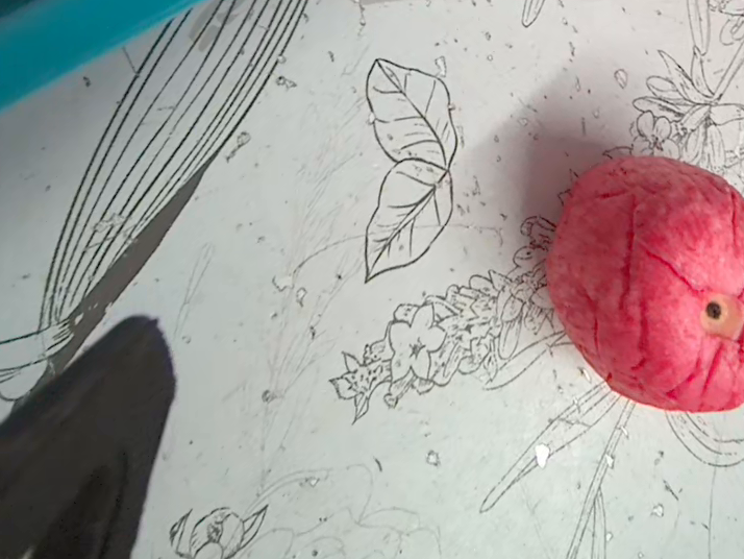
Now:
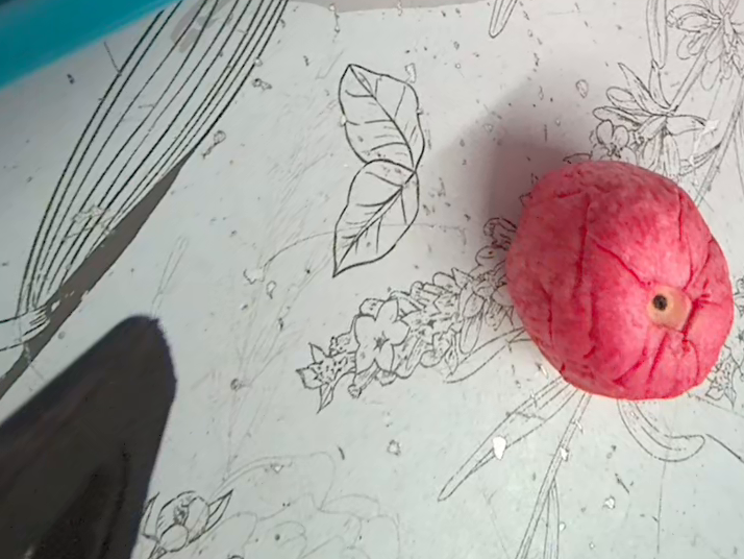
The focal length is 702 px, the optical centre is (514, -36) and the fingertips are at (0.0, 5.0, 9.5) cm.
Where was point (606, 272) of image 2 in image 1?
[656, 280]
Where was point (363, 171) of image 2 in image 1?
[393, 171]
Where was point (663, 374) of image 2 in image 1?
[719, 387]
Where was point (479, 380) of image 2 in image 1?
[520, 386]
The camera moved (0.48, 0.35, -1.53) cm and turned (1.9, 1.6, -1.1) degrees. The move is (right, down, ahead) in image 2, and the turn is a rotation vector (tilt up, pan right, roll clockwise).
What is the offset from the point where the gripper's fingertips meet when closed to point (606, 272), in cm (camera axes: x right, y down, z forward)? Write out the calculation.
Match in image 1: (656, 280)
Lens distortion: small
With the camera's turn undone = (656, 280) rotated by (-1.9, -1.6, 1.1) degrees = (631, 309)
Shift in y = 309 - 272 = 37 px
Pixels from centre = 309 - (-36) = 345 px
Depth = (focal length * move down - pixels from centre * move ahead) / shift = (702 * 0.35 - 345 * (-1.53)) / 37 = (245.7 - (-527.85)) / 37 = 773.55 / 37 = 20.9 cm
Right of the camera ~ 2.7 cm
Down from the camera ~ 8.6 cm
From the fingertips = (right, down, depth) - fingertips = (2.7, 8.6, 20.9) - (0.0, 5.0, 9.5) = (2.7, 3.6, 11.4) cm
Is that point where the fingertips would close? no
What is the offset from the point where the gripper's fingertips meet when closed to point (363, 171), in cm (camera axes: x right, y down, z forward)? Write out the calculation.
Match in image 1: (393, 171)
Lens distortion: small
With the camera's turn undone = (393, 171) rotated by (-1.9, -1.6, 1.1) degrees = (367, 195)
Shift in y = 195 - 171 = 24 px
Pixels from centre = 195 - (-36) = 231 px
Depth = (focal length * move down - pixels from centre * move ahead) / shift = (702 * 0.35 - 231 * (-1.53)) / 24 = (245.7 - (-353.43)) / 24 = 599.13 / 24 = 25.0 cm
Right of the camera ~ -5.4 cm
Down from the camera ~ 6.9 cm
From the fingertips = (right, down, depth) - fingertips = (-5.4, 6.9, 25.0) - (0.0, 5.0, 9.5) = (-5.4, 1.9, 15.5) cm
Is that point where the fingertips would close? no
